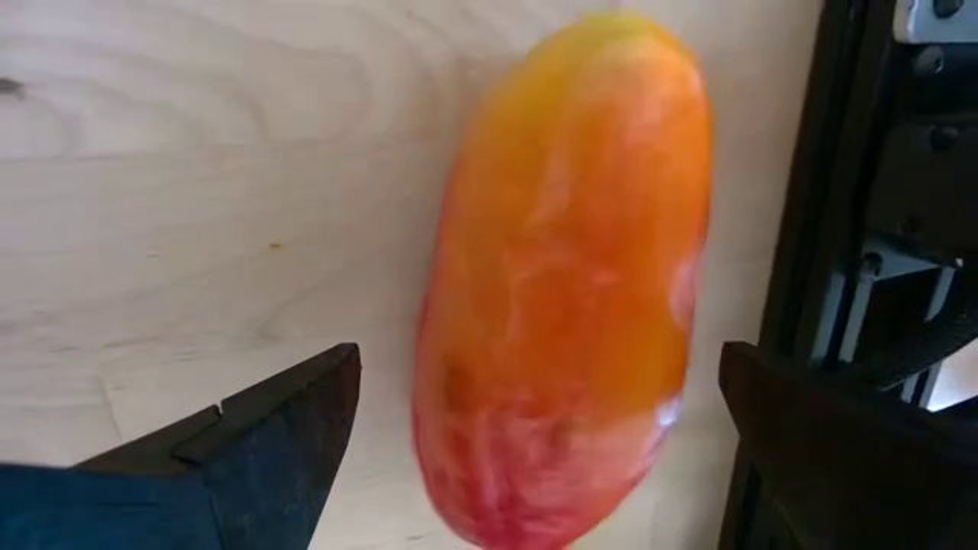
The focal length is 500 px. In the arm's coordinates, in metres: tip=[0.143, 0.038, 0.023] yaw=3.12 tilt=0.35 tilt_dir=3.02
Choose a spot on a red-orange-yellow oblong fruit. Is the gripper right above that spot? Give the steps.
Red-orange-yellow oblong fruit: at (558, 315)
Going straight down, the gripper lands at: (538, 362)
Gap right in the picture ~ 0.001 m
Gap up in the picture ~ 0.014 m
Picture right, in the arm's axes = (cos(yaw), sin(yaw)) = (cos(3.12), sin(3.12)) = (-1.000, 0.022)
Picture up, in the arm's axes = (-sin(yaw), cos(yaw)) = (-0.022, -1.000)
Move = gap right * picture right + gap up * picture up = 0.001 * (-1.000, 0.022) + 0.014 * (-0.022, -1.000) = (-0.001, -0.014) m
Goal = tip + move = (0.143, 0.038) + (-0.001, -0.014) = (0.142, 0.024) m
Length of the move = sqrt((-0.001)**2 + (-0.014)**2) = 0.014 m
Lined up (within 0.02 m)? 0.014 < 0.02, so yes
